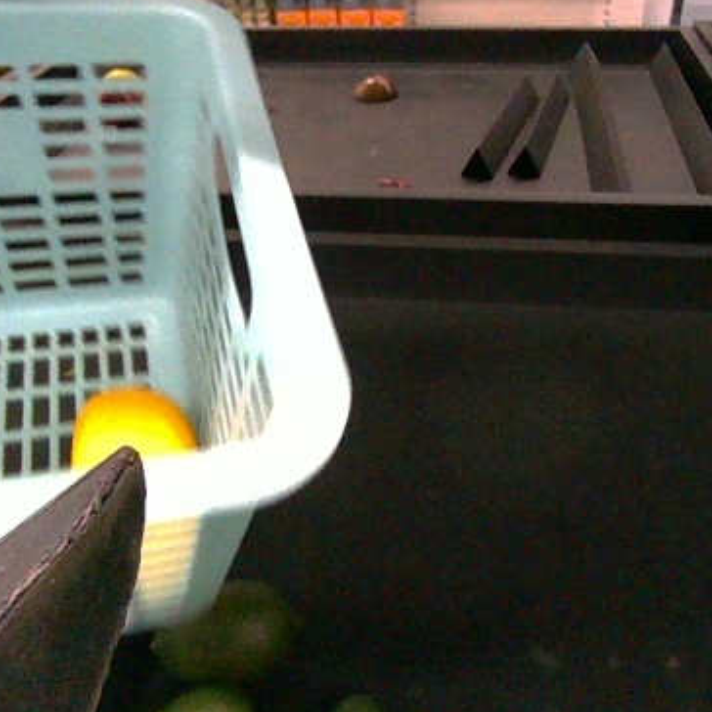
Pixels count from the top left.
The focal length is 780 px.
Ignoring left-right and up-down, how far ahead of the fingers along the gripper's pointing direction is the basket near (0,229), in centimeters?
30.0 centimeters
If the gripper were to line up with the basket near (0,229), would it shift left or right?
left
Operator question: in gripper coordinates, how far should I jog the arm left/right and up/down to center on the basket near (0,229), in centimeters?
left: 22.0 centimeters, down: 10.1 centimeters
